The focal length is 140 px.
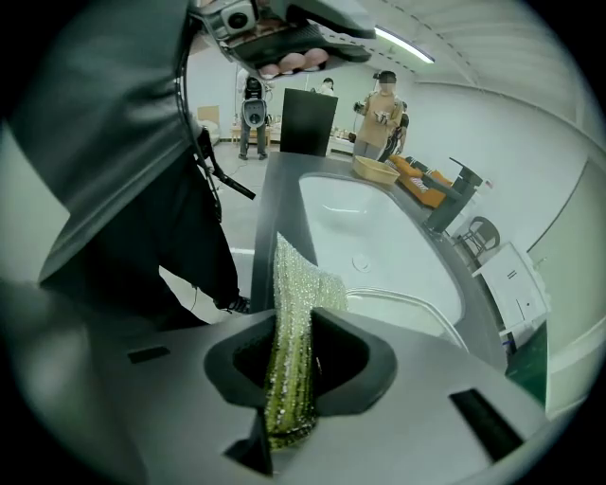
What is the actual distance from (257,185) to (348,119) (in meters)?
3.432

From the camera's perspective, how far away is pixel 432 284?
8.52 inches

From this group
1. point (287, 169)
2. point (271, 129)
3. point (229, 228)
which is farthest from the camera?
point (271, 129)

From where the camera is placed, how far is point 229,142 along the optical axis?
10.374ft

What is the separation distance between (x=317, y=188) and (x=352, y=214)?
0.140 meters

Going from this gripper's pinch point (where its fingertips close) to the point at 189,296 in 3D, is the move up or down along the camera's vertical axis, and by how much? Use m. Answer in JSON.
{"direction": "down", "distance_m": 0.369}

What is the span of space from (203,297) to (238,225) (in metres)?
0.722

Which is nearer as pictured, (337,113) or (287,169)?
(287,169)

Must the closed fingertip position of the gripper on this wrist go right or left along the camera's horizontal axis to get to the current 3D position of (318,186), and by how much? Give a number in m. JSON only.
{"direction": "right", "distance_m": 0.054}

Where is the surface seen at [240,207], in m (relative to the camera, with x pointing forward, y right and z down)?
(1.486, -0.689, -0.345)

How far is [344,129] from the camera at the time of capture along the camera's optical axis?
339.0 centimetres

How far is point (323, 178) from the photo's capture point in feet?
1.364

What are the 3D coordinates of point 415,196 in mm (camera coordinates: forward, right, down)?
(2378, 2271, -859)

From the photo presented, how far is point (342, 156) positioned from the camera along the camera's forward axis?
350.8 cm

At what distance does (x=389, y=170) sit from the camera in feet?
1.611

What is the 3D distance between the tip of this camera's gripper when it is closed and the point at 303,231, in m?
0.139

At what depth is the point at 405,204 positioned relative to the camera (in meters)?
0.390

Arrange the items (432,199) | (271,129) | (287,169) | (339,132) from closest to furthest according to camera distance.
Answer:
(287,169) → (432,199) → (271,129) → (339,132)

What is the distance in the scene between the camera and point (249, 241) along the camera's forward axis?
48.15 inches

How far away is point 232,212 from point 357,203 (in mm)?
1363

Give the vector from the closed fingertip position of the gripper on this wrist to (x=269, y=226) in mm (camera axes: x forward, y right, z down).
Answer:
(118, -47, -73)

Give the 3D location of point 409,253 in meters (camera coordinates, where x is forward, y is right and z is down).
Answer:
(0.286, 0.249, 0.034)

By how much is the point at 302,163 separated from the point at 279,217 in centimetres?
29.0

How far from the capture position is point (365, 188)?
448mm

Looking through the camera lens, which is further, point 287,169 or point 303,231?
point 287,169

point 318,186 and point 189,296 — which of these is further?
point 189,296

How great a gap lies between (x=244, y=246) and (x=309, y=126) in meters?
1.074
